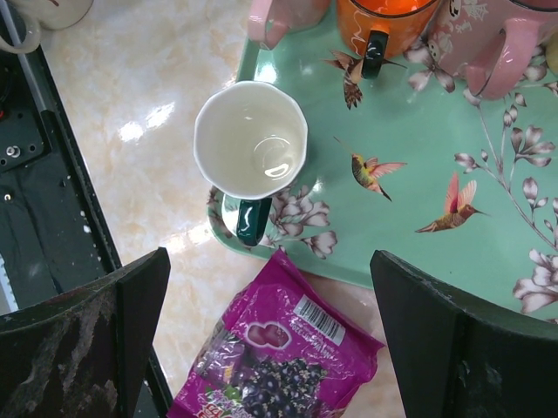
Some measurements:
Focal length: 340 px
**Question:** Tell me whether the purple packet at pixel 283,354 needs to go down or up in the image to reach the tray at pixel 330,222.
**Answer:** up

**Question:** To back the gripper away from the mauve mug at pixel 288,15 along the image's horizontal axis, should it move left or right?
**Answer:** left

**Question:** Would moving right or moving left take the gripper away from the tray at pixel 330,222?
**Answer:** left

**Question:** which way does the mauve mug at pixel 288,15 move in the image to get to the purple packet at pixel 283,354, up or down?
**Answer:** down

